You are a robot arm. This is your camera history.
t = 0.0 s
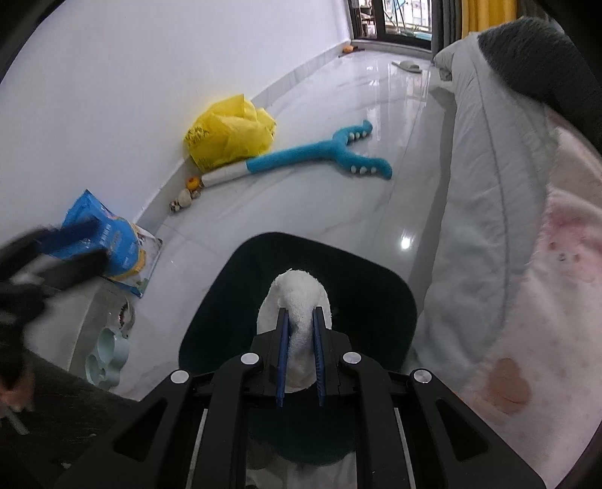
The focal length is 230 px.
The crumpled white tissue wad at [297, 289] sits 12 cm from the camera.
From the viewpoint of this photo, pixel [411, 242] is 53 cm away.
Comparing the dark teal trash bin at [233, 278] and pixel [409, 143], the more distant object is pixel [409, 143].
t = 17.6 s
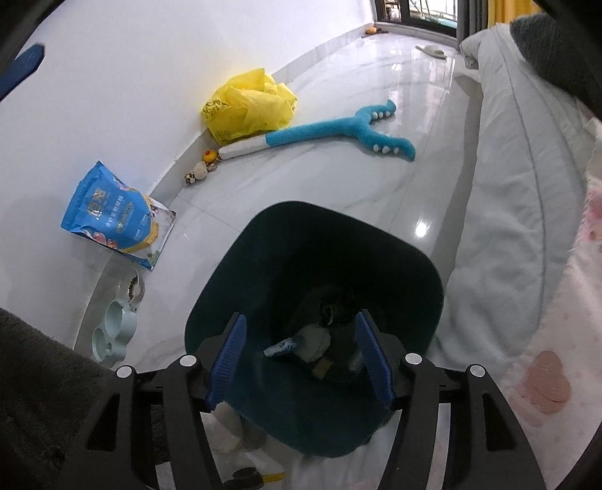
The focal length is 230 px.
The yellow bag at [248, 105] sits 61 cm from the camera.
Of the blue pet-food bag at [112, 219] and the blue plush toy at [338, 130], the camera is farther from the blue plush toy.
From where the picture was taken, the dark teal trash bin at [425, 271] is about 19 cm away.
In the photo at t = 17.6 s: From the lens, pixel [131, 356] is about 55 cm away.
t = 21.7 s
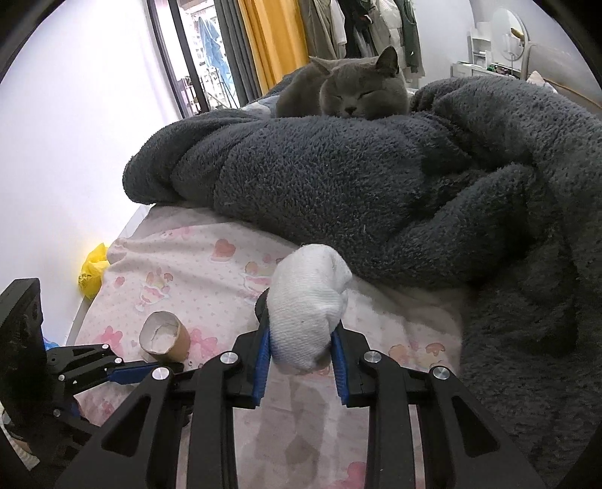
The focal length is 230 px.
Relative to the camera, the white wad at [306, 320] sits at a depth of 9 cm.
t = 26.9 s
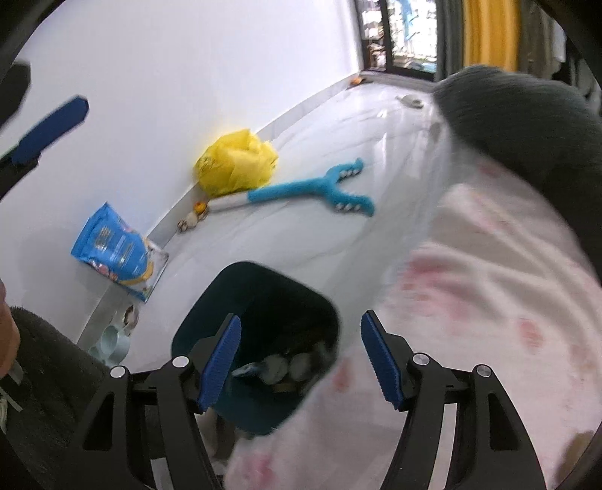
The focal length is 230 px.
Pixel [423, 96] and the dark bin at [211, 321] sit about 191 cm from each other.
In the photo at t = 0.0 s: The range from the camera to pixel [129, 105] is 46 cm.
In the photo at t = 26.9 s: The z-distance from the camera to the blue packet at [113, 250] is 58 cm.
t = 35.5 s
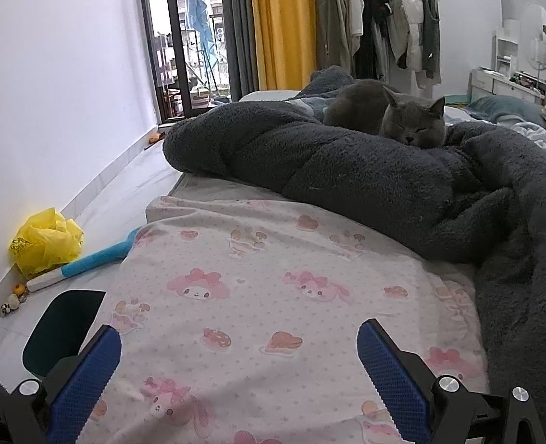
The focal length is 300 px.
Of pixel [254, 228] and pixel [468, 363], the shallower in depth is pixel [468, 363].
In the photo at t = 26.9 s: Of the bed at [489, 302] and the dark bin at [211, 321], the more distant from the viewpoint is the dark bin.
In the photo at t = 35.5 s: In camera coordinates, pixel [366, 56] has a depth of 164 cm.
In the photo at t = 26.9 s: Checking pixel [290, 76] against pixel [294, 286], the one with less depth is pixel [294, 286].
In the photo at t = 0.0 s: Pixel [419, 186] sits 59 cm from the camera.
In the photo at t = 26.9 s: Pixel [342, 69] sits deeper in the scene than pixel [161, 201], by 56 cm.
